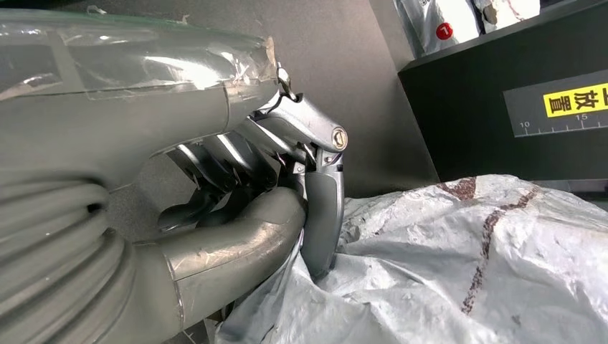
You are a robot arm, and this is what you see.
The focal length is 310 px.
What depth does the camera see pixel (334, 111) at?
9.9 in.
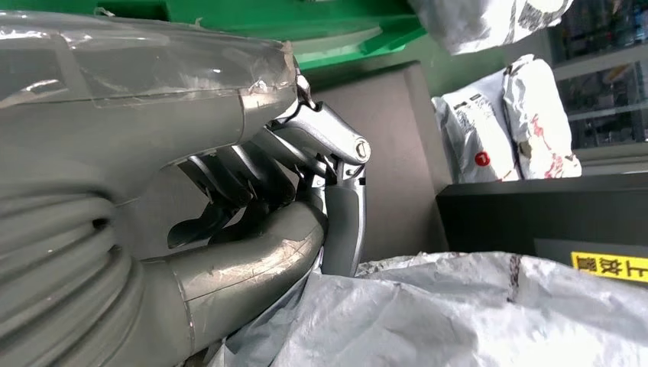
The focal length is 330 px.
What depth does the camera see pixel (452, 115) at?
15.3 in.
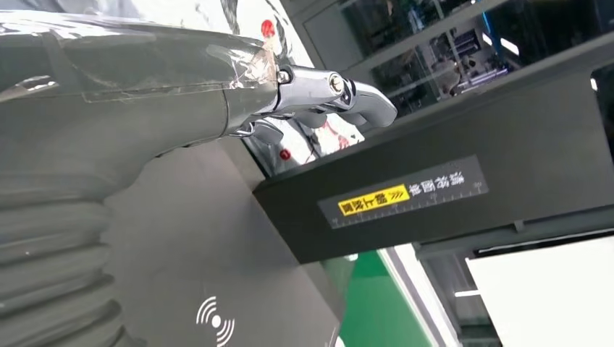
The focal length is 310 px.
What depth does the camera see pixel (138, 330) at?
10.3 in.
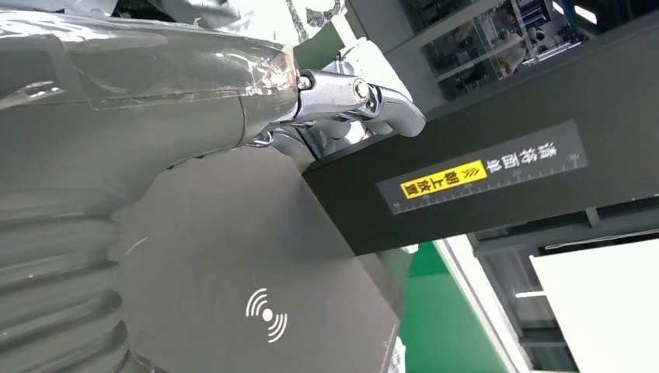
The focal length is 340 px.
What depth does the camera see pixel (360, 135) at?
20.0 in.
